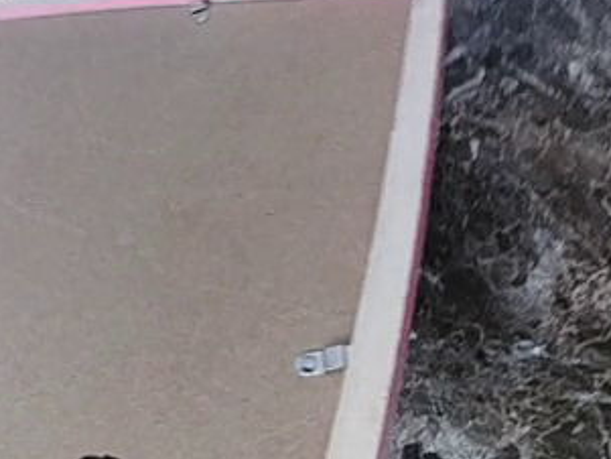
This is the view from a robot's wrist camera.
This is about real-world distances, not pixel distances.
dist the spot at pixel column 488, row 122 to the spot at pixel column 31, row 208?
The distance is about 218 millimeters.

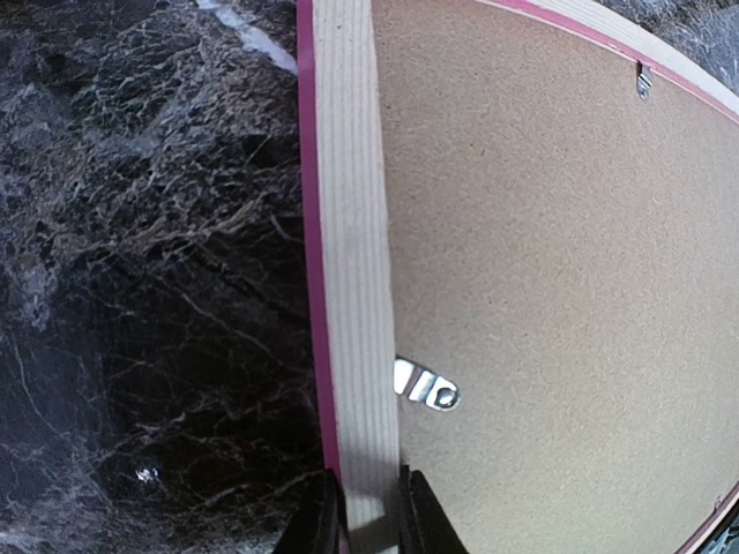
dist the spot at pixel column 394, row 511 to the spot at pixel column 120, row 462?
The distance is about 71 millimeters.

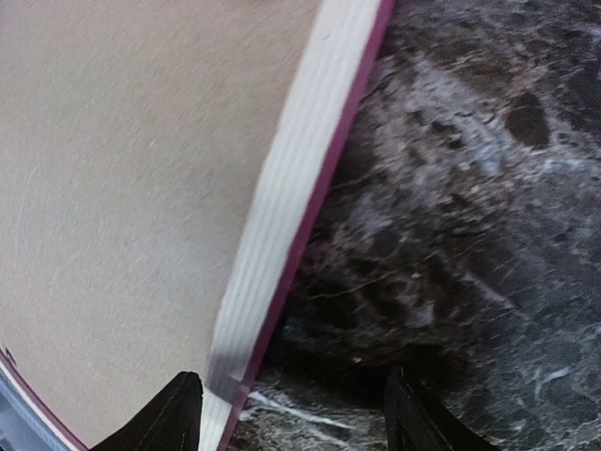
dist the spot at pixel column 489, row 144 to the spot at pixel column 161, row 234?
The distance is about 116 millimeters.

